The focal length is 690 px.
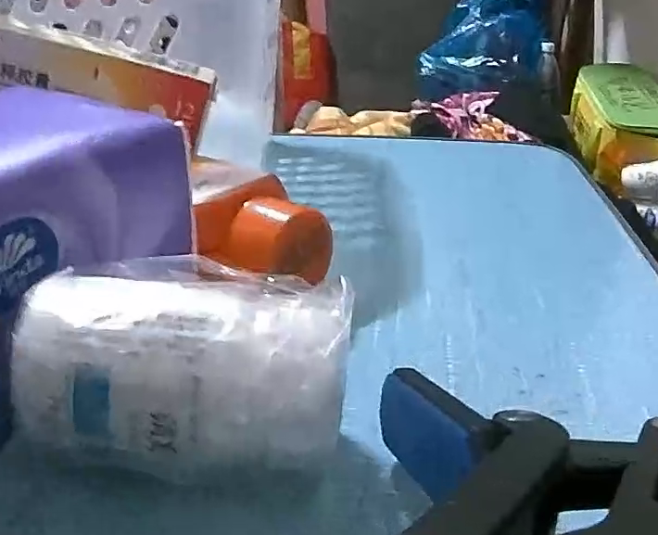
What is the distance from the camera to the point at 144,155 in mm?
177

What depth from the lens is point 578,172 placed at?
0.358 meters

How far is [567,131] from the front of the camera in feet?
3.824

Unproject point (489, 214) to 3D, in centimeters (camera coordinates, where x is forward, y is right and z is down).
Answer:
(29.8, 7.1, -2.2)

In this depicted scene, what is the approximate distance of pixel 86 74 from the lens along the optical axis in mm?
248

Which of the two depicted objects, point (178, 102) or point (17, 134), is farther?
point (178, 102)

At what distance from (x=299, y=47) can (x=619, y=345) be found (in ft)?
8.232

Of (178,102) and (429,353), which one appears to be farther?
(178,102)

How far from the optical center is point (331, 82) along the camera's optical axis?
2.646m

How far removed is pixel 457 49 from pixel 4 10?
1413 mm

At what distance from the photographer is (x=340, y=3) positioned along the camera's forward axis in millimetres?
2578

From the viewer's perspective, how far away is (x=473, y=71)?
4.891 feet

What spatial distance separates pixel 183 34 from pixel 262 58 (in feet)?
0.127

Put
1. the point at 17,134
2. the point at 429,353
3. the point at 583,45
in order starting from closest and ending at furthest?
the point at 17,134 → the point at 429,353 → the point at 583,45

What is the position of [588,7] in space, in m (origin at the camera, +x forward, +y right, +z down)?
(1.488, 0.642, -0.595)

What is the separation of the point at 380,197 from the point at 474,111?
3.420 ft

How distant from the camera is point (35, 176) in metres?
0.152
